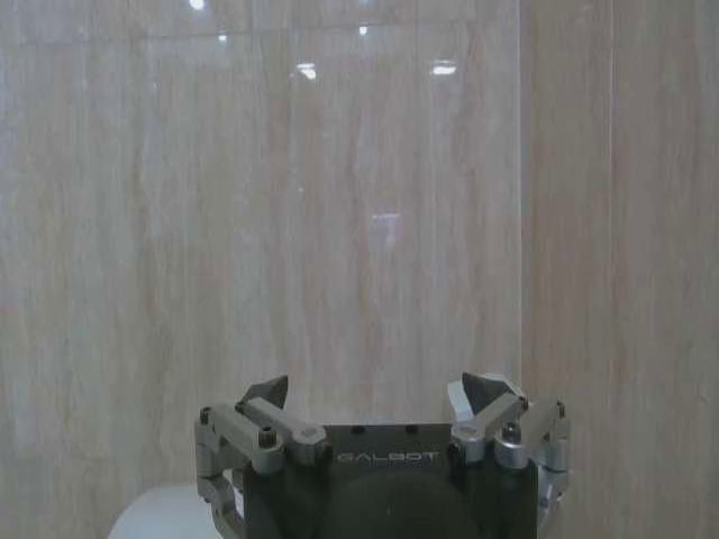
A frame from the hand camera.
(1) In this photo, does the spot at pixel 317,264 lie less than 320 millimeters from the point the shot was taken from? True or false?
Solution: false
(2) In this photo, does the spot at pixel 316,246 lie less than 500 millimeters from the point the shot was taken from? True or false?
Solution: false
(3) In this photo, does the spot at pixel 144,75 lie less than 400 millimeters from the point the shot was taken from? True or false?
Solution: false
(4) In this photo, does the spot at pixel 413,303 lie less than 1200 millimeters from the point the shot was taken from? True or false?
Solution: true
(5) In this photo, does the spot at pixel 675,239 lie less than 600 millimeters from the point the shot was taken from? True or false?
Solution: true
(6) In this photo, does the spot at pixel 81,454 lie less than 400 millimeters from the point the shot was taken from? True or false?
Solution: false
